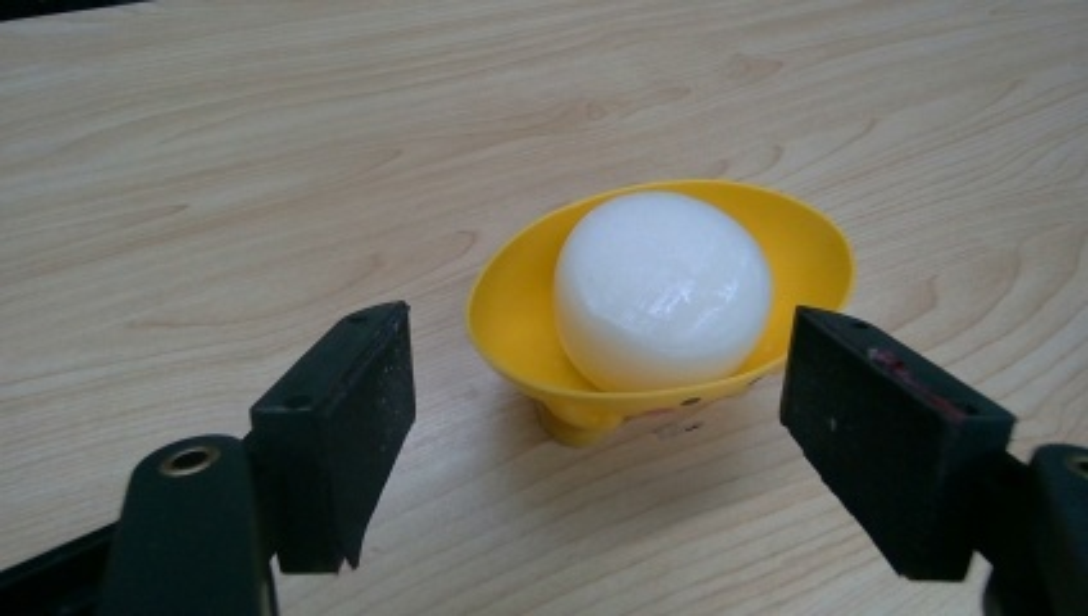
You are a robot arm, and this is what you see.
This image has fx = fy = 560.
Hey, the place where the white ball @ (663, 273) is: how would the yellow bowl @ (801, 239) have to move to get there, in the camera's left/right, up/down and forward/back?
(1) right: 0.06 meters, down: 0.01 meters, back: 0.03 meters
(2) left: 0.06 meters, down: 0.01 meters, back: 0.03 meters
(2)
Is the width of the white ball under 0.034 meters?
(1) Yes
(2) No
(2)
